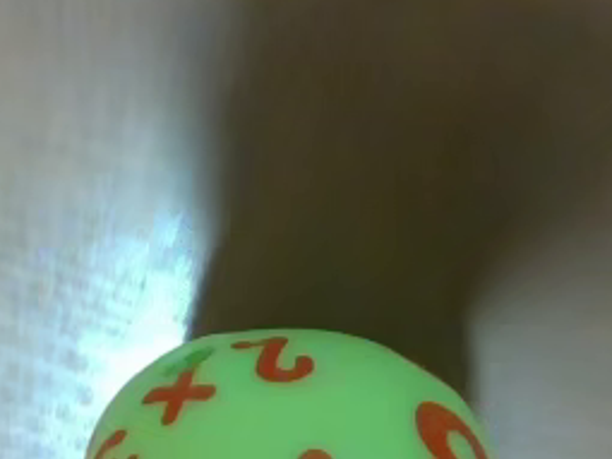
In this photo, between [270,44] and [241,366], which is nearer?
[241,366]

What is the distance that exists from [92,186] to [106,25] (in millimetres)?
23

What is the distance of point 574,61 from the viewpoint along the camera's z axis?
108mm

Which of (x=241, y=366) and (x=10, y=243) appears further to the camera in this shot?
(x=10, y=243)

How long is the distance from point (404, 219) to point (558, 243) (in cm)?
2.2

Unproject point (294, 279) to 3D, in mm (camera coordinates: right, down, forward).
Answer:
(-2, 8, 118)

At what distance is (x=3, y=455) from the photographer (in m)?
0.129

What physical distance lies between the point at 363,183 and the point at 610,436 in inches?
2.21

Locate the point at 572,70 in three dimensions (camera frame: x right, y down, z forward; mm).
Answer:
(36, -21, 109)

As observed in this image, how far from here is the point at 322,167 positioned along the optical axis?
0.114 meters

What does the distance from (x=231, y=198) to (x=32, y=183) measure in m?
0.030

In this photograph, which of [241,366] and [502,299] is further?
[502,299]

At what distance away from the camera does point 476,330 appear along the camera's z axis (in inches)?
4.67

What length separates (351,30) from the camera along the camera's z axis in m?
0.109

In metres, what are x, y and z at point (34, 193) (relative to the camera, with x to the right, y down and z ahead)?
(-0.041, -0.005, 0.117)

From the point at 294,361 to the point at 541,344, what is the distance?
5.5cm

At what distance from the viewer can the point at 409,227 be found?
0.378 feet

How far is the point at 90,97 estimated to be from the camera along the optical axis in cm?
11.3

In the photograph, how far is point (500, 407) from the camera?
12.2 cm

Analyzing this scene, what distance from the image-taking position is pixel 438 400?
7.8cm

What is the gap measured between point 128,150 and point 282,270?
2.9 cm
